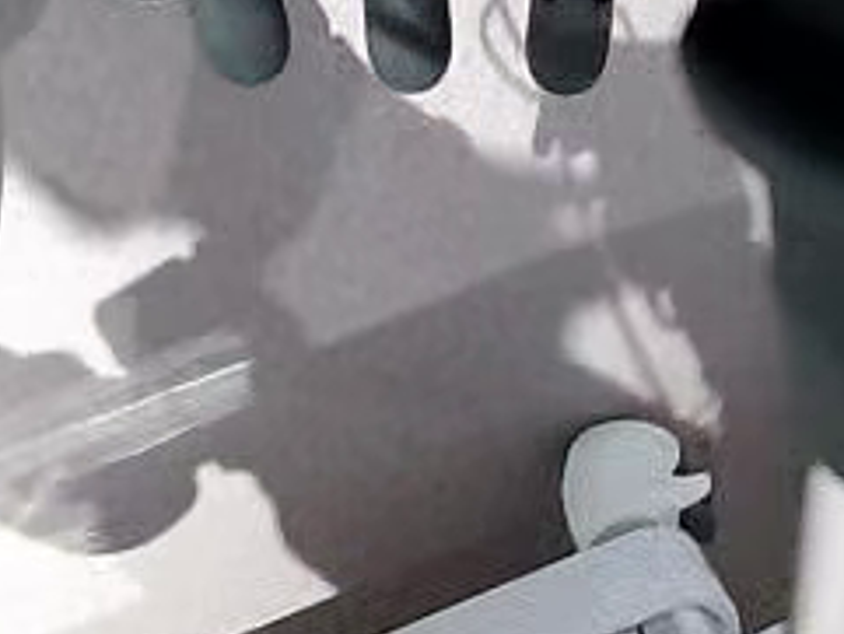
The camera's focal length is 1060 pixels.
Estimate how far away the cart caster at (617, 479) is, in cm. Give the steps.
Physical size: about 8.7 cm
Edge pixels: (563, 494), (678, 464)
Size in the image = sqrt((678 - 563)^2 + (494 - 464)^2) = 119 px
Distance from the camera = focal length * physical size / size in the image = 1060 * 8.7 / 119 = 77.5 cm
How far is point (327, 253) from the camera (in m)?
0.71
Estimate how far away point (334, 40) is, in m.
0.66
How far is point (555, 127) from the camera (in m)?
0.70
